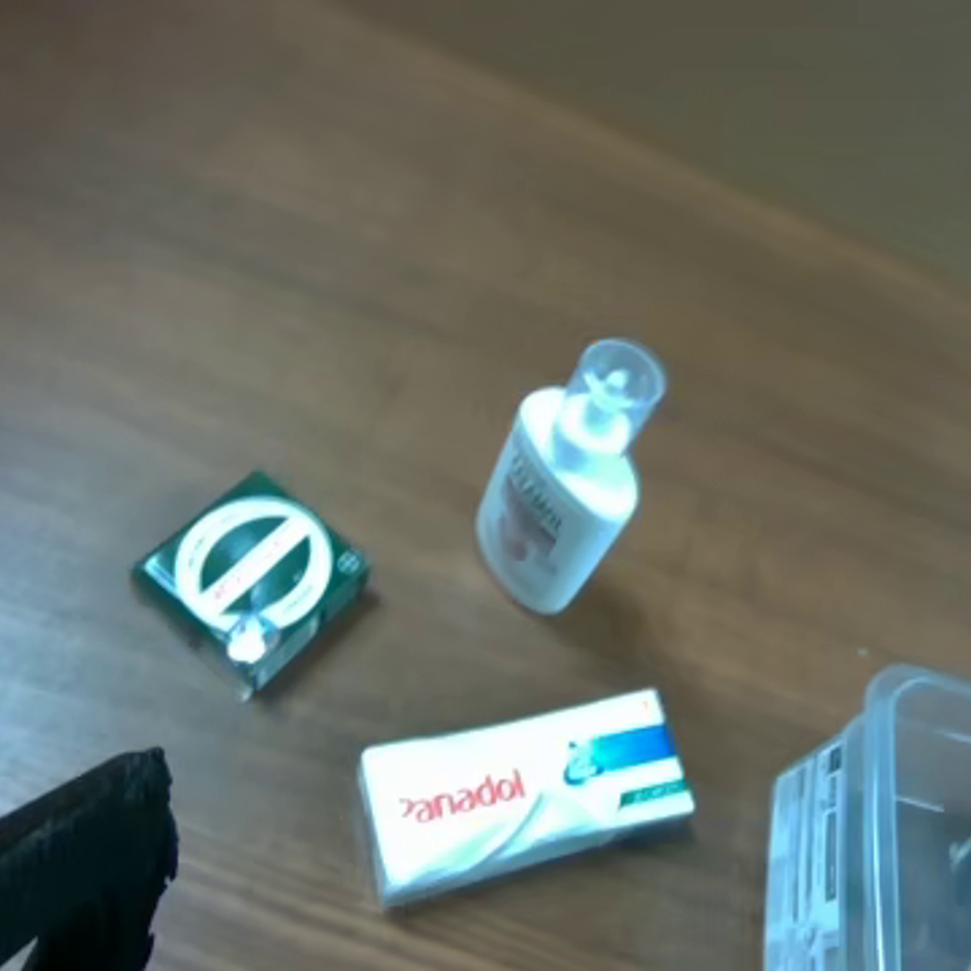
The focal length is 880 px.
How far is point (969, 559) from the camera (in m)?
0.505
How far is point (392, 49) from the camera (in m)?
0.593
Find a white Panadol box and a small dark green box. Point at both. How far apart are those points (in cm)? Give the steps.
White Panadol box: at (521, 786), depth ≈ 31.7 cm
Small dark green box: at (257, 573), depth ≈ 33.3 cm
Gap in the image plane ≈ 12.7 cm
Depth gap = 33.3 − 31.7 = 1.6 cm
Distance = √(gap in the image plane² + depth gap²) = √(12.7² + 1.6²) = 12.8 cm
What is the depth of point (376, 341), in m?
0.449
